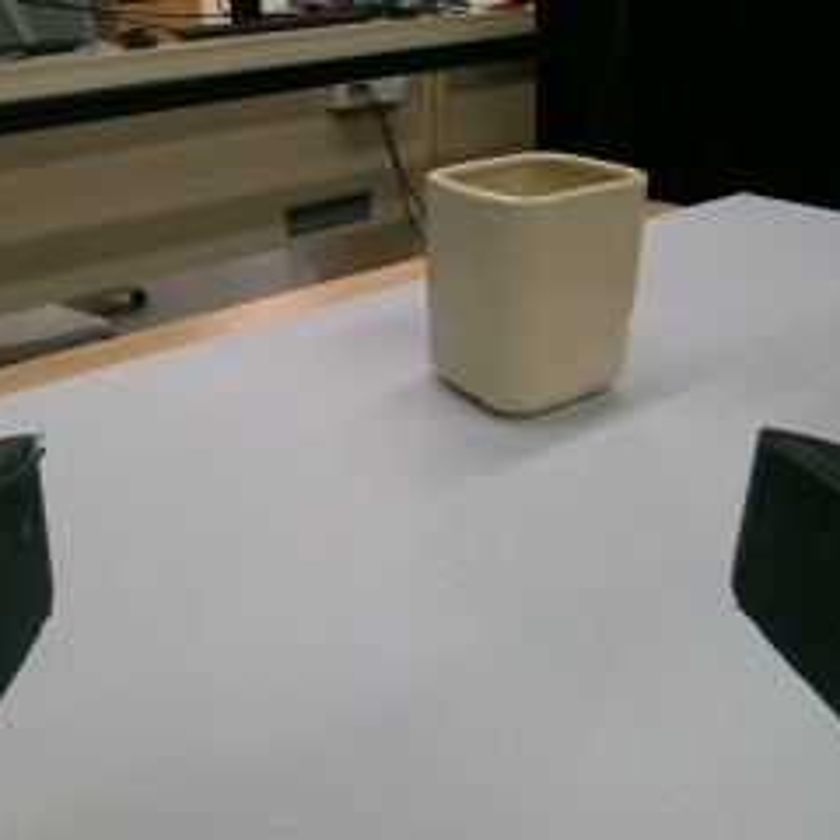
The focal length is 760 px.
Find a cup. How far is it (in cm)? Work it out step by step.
Location: (537, 278)
Edge pixels: (428, 283), (635, 283)
Span in the image = 635 - 428 = 207 px
Real span ≈ 9.6 cm
Depth = focal length × real span / span in the image = 760 × 9.6 / 207 = 35.2 cm
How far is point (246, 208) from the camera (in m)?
1.562
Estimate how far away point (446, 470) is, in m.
0.337
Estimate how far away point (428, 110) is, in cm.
162.6
